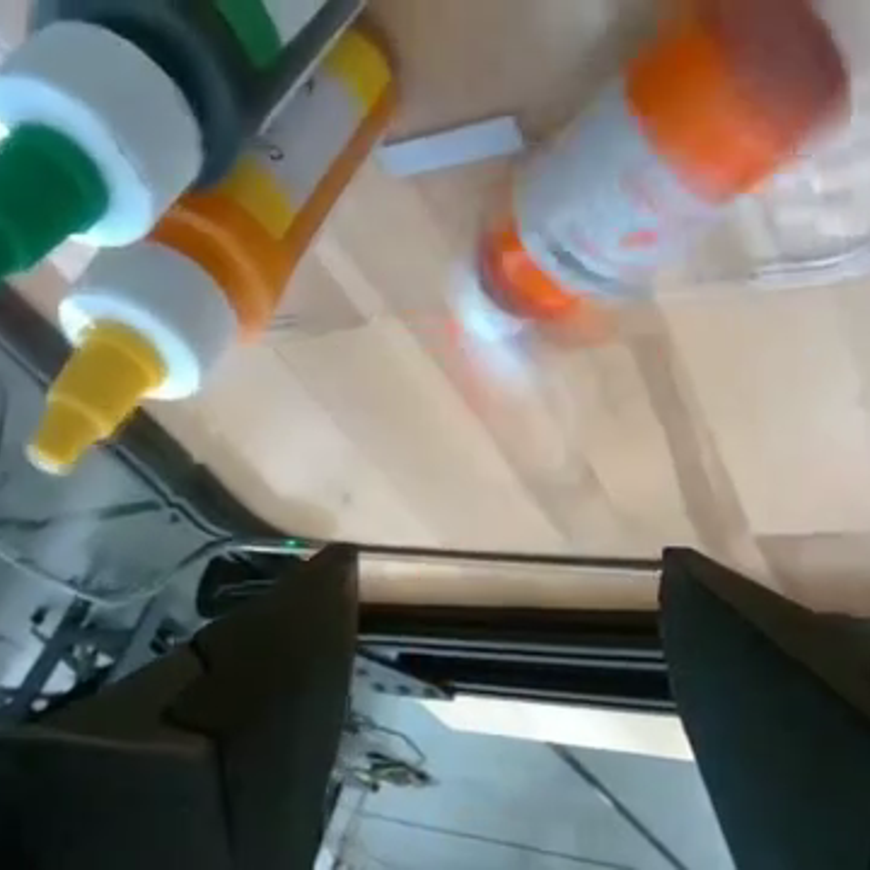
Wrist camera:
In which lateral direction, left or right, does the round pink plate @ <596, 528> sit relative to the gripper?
Not found.
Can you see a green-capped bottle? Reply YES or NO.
YES.
